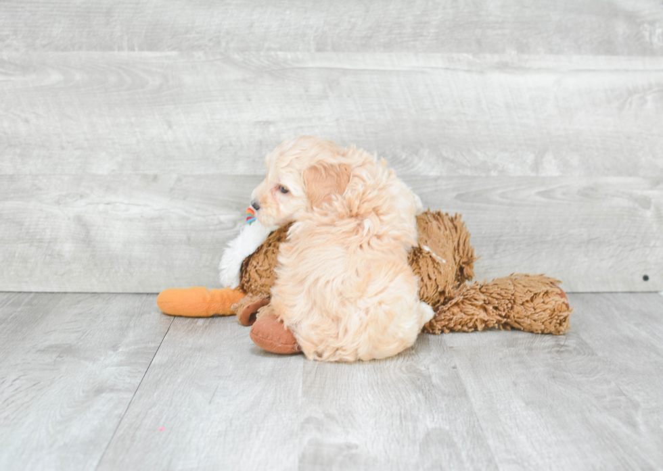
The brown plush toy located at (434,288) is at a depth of 775 mm.
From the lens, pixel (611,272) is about 933 mm away.
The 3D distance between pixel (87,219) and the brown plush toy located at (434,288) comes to 407 mm.
